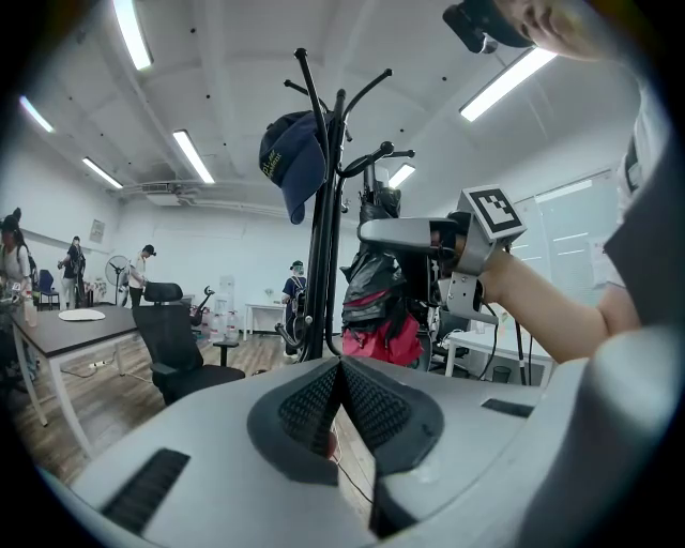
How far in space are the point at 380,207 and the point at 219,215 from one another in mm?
4481

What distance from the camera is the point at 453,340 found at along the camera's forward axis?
4.918 ft

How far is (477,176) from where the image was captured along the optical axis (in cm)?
233.1

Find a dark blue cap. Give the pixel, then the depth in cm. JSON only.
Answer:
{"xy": [295, 149], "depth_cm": 23.0}

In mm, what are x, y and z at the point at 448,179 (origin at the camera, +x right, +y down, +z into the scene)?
(2180, -1933, 2685)

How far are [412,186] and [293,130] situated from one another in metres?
3.835

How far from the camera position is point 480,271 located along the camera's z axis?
0.447 ft

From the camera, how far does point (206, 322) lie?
2.626 metres

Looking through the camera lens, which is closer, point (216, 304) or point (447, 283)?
point (447, 283)

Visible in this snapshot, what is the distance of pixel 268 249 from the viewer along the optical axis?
3579 mm

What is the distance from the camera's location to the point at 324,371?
85mm

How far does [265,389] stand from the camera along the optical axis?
0.199 feet

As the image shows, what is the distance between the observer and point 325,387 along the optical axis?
0.277 ft

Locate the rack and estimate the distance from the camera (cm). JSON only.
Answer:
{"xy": [320, 213], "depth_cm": 27.4}

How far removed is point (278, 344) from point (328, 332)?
3272mm

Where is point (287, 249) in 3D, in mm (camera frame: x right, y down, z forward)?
(-1316, -561, 3719)

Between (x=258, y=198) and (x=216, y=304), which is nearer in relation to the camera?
(x=216, y=304)

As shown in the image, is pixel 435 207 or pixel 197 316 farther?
pixel 435 207

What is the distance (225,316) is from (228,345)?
2.485 metres
